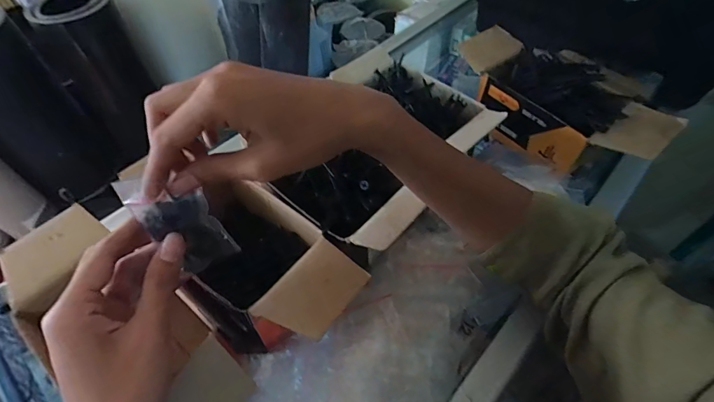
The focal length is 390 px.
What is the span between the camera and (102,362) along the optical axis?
0.644 feet

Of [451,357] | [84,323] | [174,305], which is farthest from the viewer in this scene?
[451,357]

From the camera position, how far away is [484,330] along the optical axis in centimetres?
32.5

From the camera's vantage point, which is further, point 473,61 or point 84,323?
point 473,61

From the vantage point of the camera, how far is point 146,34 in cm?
106.7

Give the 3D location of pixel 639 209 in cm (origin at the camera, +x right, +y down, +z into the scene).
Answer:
(77.1, 2.2, 102.2)

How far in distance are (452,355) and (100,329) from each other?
0.239 metres

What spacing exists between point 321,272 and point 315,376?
0.080m

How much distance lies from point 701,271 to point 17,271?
1162 mm

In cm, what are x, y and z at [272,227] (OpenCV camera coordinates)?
(-7.5, 2.3, 35.0)

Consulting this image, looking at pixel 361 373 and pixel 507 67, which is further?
pixel 507 67

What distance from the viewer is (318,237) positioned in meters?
0.300

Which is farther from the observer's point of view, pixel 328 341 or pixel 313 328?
pixel 328 341

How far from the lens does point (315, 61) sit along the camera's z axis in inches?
34.06

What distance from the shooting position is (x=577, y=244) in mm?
259

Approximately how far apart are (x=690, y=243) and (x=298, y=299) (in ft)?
3.018

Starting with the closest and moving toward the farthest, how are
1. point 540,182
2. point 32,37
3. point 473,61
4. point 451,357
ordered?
point 451,357
point 540,182
point 473,61
point 32,37

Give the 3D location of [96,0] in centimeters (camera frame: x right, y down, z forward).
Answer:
(-59.2, -45.7, 89.5)

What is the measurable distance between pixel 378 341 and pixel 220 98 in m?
0.215

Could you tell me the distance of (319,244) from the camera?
292 mm

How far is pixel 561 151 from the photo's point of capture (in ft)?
1.303

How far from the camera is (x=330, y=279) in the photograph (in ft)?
0.893

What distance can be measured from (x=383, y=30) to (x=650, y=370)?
940mm
